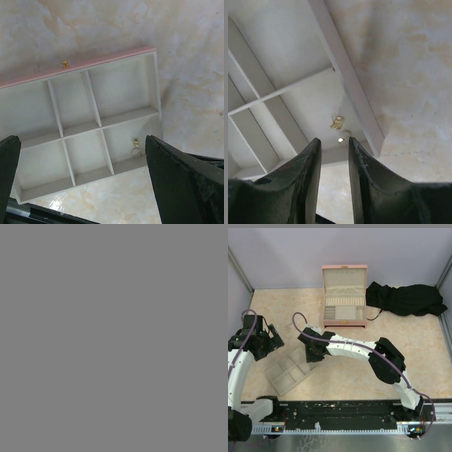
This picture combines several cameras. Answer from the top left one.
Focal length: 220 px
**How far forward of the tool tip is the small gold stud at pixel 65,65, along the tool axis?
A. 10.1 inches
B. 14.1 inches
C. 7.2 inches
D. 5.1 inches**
D.

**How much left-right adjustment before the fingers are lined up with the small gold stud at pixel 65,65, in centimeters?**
2.0 centimeters to the left

